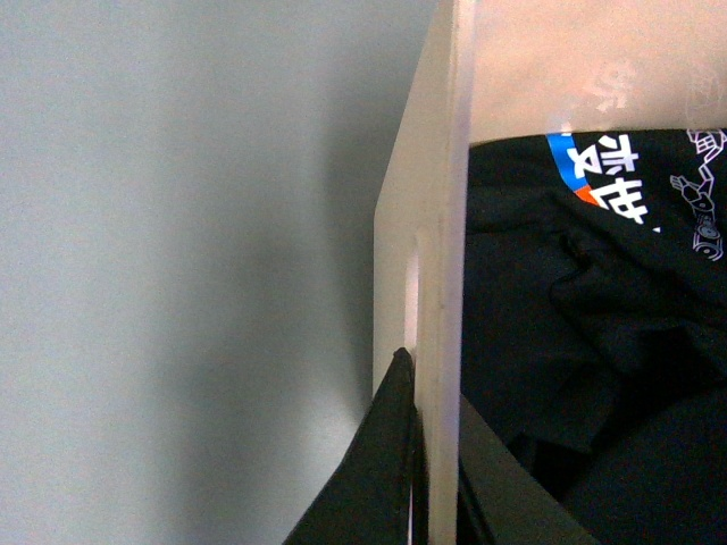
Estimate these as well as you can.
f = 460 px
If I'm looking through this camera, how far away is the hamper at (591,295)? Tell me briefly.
In camera coordinates, the hamper at (591,295) has a depth of 25.8 cm.
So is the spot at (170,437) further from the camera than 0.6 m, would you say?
No.
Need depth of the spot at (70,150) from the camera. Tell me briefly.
In camera coordinates, the spot at (70,150) has a depth of 28.1 cm.
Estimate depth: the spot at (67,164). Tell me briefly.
The spot at (67,164) has a depth from the camera of 28.0 cm.
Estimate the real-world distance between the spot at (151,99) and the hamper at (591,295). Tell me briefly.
A string stretched from the spot at (151,99) to the hamper at (591,295) would measure 29.5 cm.
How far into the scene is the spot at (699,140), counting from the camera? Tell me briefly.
The depth of the spot at (699,140) is 24.7 cm.
